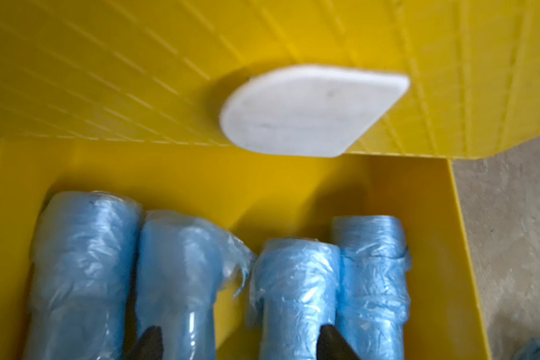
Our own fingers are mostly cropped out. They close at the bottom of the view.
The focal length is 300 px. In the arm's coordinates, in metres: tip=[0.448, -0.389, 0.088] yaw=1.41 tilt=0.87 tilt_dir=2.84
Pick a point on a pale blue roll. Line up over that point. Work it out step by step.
Pale blue roll: pixel (83, 251)
Where the gripper would land: (224, 328)
Offset right in the image ≈ -0.061 m
Offset up in the image ≈ 0.030 m
Image right, in the arm's axes = (cos(yaw), sin(yaw)) = (cos(1.41), sin(1.41)) = (0.160, 0.987)
Image up, in the arm's axes = (-sin(yaw), cos(yaw)) = (-0.987, 0.160)
Move = offset right × image right + offset up × image up = -0.061 × (0.160, 0.987) + 0.030 × (-0.987, 0.160) = (-0.039, -0.055) m
Target = tip + move = (0.448, -0.389) + (-0.039, -0.055) = (0.409, -0.444) m
Distance to move = √((-0.039)² + (-0.055)²) = 0.067 m
Lined up already (within 0.02 m)? 0.067 ≥ 0.02, so no
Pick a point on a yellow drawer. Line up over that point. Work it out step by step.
Yellow drawer: pixel (266, 196)
Where the gripper would land: (224, 328)
Offset right in the image ≈ 0.024 m
Offset up in the image ≈ 0.067 m
Image right, in the arm's axes = (cos(yaw), sin(yaw)) = (cos(1.41), sin(1.41)) = (0.160, 0.987)
Image up, in the arm's axes = (-sin(yaw), cos(yaw)) = (-0.987, 0.160)
Move = offset right × image right + offset up × image up = 0.024 × (0.160, 0.987) + 0.067 × (-0.987, 0.160) = (-0.062, 0.034) m
Target = tip + move = (0.448, -0.389) + (-0.062, 0.034) = (0.386, -0.355) m
Distance to move = √((-0.062)² + 0.034²) = 0.071 m
Lined up already (within 0.02 m)? 0.071 ≥ 0.02, so no
